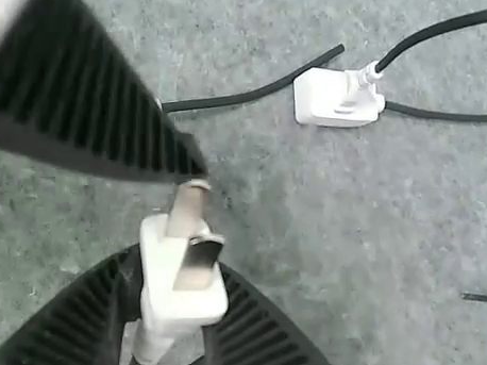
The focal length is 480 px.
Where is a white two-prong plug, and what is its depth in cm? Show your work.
Position in the image: (185, 299)
Edge pixels: (180, 337), (189, 182)
Apparent size = √((189 - 180)² + (337 - 182)²) = 155 px
Actual size ≈ 3.6 cm
Distance from the camera = focal length · actual size / apparent size = 480 · 3.6 / 155 = 11.1 cm
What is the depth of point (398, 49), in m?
0.24
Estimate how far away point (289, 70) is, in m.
0.30
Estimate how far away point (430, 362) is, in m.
0.29
